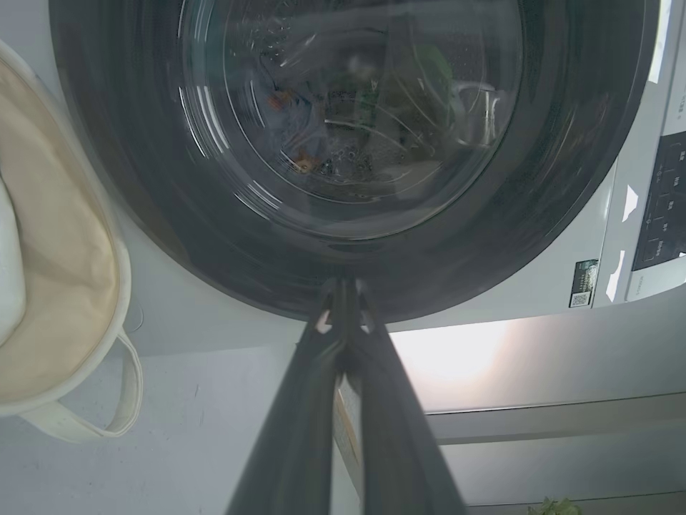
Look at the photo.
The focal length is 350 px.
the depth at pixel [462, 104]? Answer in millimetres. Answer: Depth: 336 mm.
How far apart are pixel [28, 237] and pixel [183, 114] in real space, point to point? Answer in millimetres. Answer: Best guess: 234 mm.
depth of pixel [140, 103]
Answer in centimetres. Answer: Maybe 33.2 cm.
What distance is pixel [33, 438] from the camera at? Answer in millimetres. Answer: 476 mm.
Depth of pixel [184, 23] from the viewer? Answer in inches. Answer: I'd estimate 12.7 in.
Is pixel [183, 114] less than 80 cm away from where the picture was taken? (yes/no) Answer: yes
